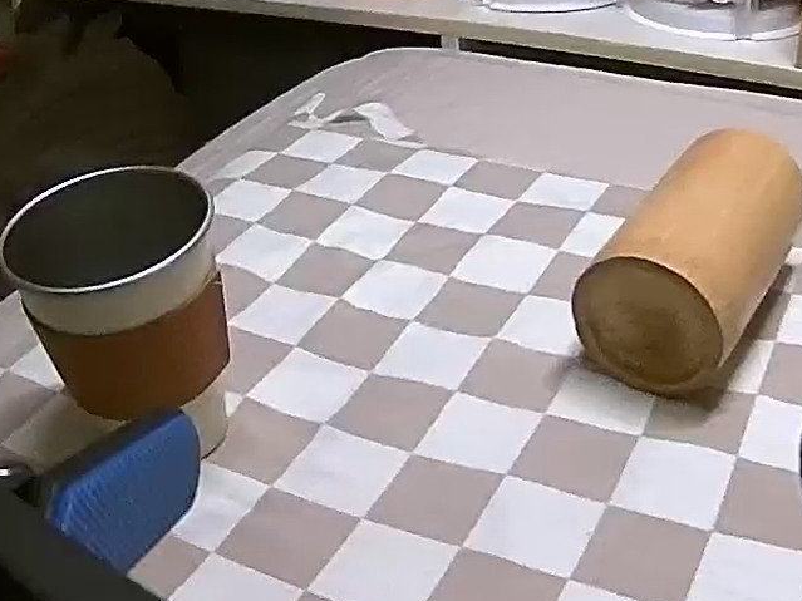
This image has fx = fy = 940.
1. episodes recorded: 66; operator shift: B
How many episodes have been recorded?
66 episodes
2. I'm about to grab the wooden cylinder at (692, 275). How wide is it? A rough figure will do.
Approx. 7 centimeters
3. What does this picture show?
A cup with a brown sleeve and a wooden cylinder lying on its side rest on a checkered cloth, with a blue-tipped gripper finger at the lower left.
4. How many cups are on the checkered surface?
Just one.
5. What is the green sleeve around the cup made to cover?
The sleeve is brown, not green, and it wraps around the middle of the cup.
